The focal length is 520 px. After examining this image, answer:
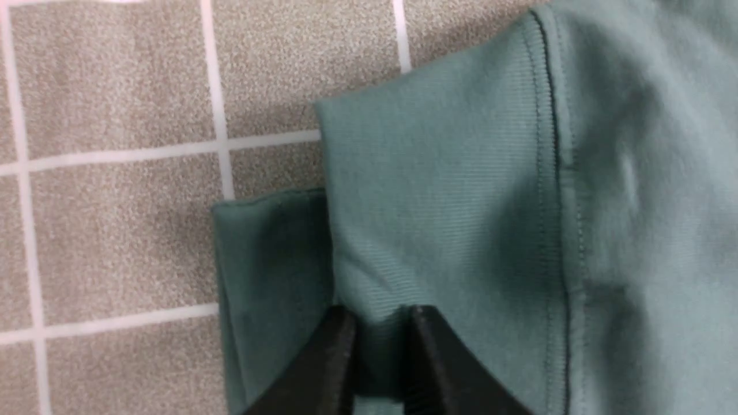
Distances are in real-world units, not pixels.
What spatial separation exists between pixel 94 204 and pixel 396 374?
8.1 centimetres

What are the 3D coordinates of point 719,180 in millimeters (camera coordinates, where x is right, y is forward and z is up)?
(78, 117, 8)

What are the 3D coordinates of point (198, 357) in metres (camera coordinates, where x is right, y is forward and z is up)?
(-0.041, 0.123, -0.034)

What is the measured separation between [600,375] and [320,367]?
0.066m

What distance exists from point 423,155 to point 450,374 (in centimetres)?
4.7

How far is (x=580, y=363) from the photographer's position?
0.379 feet

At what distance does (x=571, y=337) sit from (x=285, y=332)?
0.209 feet

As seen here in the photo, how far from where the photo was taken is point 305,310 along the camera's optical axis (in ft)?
0.391

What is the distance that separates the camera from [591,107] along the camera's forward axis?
0.385 ft

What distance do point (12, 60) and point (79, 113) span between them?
0.021 metres

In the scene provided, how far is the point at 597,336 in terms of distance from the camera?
11.6 centimetres

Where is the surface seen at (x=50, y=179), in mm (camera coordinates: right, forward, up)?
(-76, 124, 8)

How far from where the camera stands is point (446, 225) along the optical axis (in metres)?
0.112

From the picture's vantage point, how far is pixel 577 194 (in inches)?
4.55

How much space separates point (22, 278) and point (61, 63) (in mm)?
52

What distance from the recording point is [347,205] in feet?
0.352

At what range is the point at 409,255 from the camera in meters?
0.110

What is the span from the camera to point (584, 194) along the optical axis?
0.115 metres
